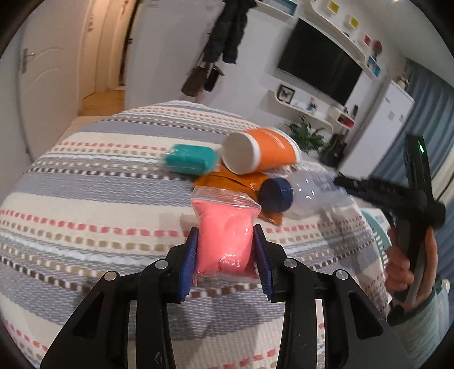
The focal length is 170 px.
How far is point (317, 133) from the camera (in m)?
1.949
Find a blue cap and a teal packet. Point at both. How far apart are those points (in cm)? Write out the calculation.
Blue cap: pixel (277, 194), depth ~ 17.9 cm
Teal packet: pixel (190, 159), depth ~ 18.3 cm
Gap in the image plane ~ 9.9 cm
Depth gap = 18.3 - 17.9 = 0.4 cm
Straight-line distance = sqrt(gap in the image plane**2 + depth gap**2) = sqrt(9.9**2 + 0.4**2) = 9.9 cm
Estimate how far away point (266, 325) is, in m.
0.112
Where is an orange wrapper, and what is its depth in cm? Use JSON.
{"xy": [235, 182], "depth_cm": 20.8}
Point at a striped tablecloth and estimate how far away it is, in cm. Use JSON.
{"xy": [99, 204], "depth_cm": 13.5}
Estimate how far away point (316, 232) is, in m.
0.211
